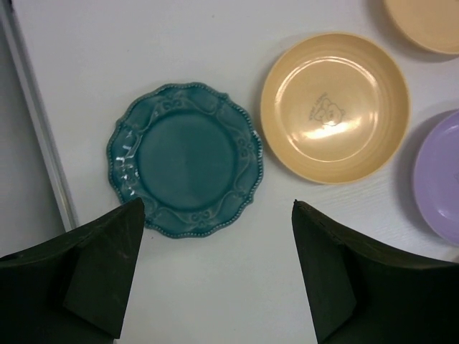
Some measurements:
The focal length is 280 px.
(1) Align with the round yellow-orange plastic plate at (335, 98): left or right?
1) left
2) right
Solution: 2
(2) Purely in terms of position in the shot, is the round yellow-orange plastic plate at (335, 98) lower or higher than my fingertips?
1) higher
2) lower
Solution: 1
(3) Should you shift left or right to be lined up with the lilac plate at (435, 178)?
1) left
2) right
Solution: 2
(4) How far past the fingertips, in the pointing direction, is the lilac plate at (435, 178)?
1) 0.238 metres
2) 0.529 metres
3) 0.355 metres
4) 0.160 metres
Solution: 4
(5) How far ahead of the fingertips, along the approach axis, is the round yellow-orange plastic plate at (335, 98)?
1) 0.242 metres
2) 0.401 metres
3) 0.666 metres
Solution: 1
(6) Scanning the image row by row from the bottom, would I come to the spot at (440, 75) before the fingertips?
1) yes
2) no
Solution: 2
